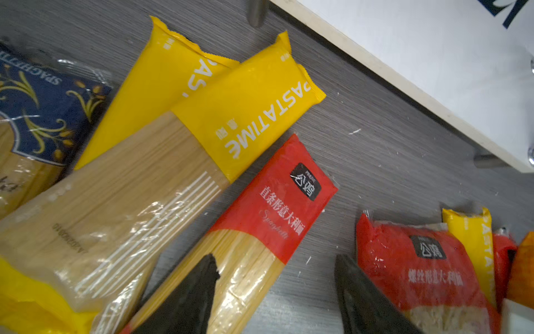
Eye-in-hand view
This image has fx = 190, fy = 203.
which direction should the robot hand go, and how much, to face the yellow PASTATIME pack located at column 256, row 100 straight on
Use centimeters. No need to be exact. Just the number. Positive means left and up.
(2, 5)
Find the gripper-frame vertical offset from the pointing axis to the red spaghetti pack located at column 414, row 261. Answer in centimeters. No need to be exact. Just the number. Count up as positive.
-11
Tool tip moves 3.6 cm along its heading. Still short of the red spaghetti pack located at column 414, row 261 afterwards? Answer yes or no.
Yes.
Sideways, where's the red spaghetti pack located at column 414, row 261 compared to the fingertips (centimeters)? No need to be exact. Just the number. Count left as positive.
-17
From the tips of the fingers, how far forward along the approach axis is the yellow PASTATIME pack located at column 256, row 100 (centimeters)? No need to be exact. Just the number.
13
